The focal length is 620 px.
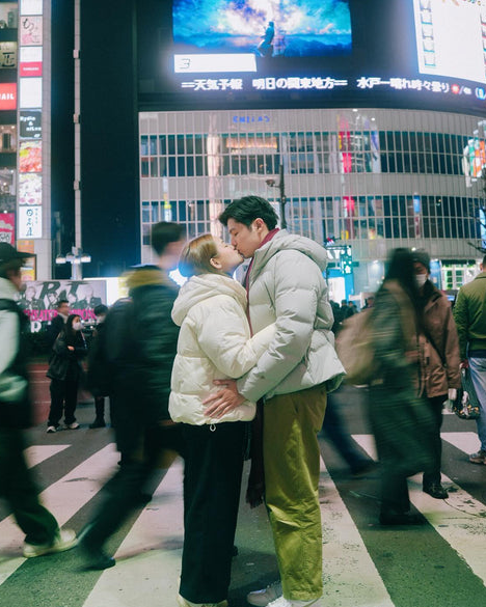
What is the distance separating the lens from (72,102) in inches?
2671

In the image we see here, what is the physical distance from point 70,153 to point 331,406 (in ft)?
211

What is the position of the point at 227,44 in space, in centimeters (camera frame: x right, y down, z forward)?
(-151, -2601, 6157)

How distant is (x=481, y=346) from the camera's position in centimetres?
650

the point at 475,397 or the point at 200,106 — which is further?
the point at 200,106

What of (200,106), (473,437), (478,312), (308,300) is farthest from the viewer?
(200,106)

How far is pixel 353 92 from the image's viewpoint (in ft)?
201

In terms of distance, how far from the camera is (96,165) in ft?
211

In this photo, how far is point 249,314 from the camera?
10.7 feet

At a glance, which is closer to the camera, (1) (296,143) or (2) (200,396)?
(2) (200,396)

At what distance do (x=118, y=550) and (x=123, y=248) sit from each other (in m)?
60.1

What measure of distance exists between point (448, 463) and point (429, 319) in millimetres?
2215

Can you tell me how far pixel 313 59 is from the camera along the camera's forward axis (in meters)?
62.9

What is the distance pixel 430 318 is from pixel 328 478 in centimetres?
206

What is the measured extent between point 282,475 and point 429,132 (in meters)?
63.9

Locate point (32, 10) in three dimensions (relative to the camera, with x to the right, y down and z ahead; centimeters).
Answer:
(-1868, -2602, 5439)

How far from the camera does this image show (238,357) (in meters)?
2.97

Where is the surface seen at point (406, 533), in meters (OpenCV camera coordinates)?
(1.19, 1.67, 4.56)

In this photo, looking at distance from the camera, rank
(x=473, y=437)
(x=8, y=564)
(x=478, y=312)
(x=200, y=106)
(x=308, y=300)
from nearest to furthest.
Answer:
(x=308, y=300) → (x=8, y=564) → (x=478, y=312) → (x=473, y=437) → (x=200, y=106)

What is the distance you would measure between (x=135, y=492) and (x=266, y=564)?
980mm

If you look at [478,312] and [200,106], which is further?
[200,106]

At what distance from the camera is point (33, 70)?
5355 centimetres

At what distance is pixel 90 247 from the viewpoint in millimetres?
64128
